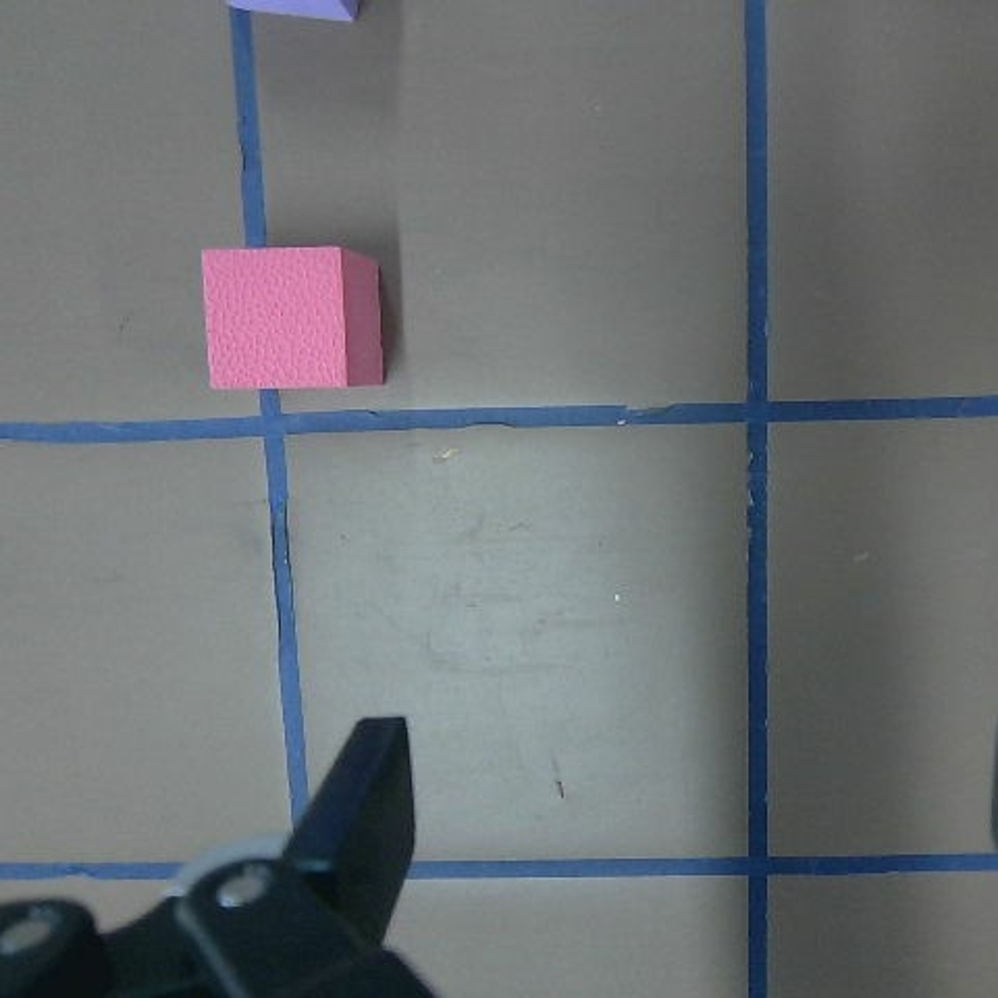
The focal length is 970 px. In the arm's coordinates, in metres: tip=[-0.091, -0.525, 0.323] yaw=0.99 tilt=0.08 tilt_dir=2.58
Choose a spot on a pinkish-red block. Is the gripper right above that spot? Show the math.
Pinkish-red block: pixel (290, 310)
Where the gripper would land: (672, 489)
Offset right in the image ≈ -0.163 m
Offset up in the image ≈ 0.087 m
Image right, in the arm's axes = (cos(yaw), sin(yaw)) = (cos(0.99), sin(0.99)) = (0.549, 0.836)
Image up, in the arm's axes = (-sin(yaw), cos(yaw)) = (-0.836, 0.549)
Move = offset right * image right + offset up * image up = -0.163 * (0.549, 0.836) + 0.087 * (-0.836, 0.549) = (-0.162, -0.089) m
Target = tip + move = (-0.091, -0.525) + (-0.162, -0.089) = (-0.253, -0.614) m
Length of the move = sqrt((-0.162)^2 + (-0.089)^2) = 0.185 m
Lined up (within 0.02 m)? 0.185 >= 0.02, so no
